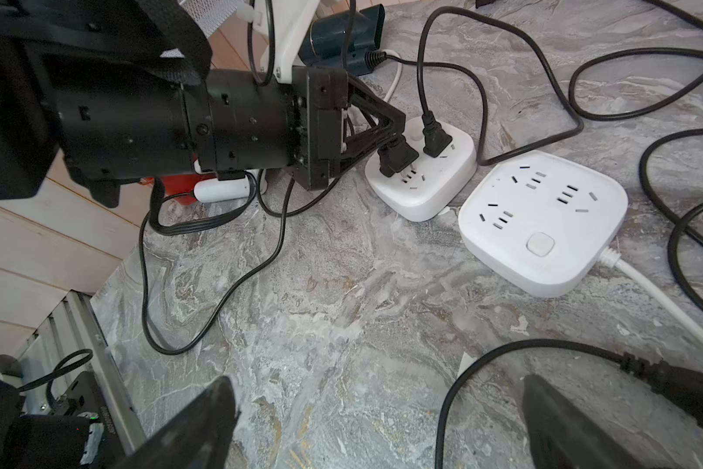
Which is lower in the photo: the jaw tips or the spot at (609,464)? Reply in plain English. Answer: In the photo, the spot at (609,464) appears lower than the jaw tips.
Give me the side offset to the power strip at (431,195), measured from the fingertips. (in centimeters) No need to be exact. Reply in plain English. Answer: For the fingers to line up with the power strip at (431,195), the hand should shift 5 cm right.
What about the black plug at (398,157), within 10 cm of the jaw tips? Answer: no
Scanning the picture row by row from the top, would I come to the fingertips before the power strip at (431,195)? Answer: No.
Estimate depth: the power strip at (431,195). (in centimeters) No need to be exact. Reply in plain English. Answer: From the viewpoint of this photo, the power strip at (431,195) is 27 cm away.
